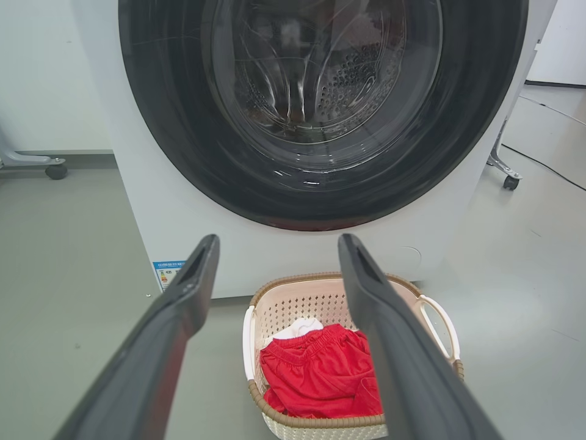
Q1. What's the range from the camera to the surface at column 357, row 376? No need to be exact.
A1. That's 46 centimeters.

Q2. Where along the depth axis is the surface at column 240, row 323, counting from the camera? No need to be exact.
A2. Maybe 60 centimeters.

Q3. What's the length of the vector from the surface at column 581, row 296 to the surface at column 331, row 132? No need to be exact.
A3. Around 82 centimeters, point to point.

Q4. Between the surface at column 516, row 30 and the surface at column 357, row 376, what's the distance? No need to be exact.
A4. Roughly 52 centimeters.

Q5. If I'm looking through this camera, how far away is the surface at column 281, row 16? No need to be exact.
A5. It's roughly 39 centimeters from the lens.

Q6. So how far away from us is the surface at column 516, row 30 in this picture? No need to be exact.
A6. Around 38 centimeters.

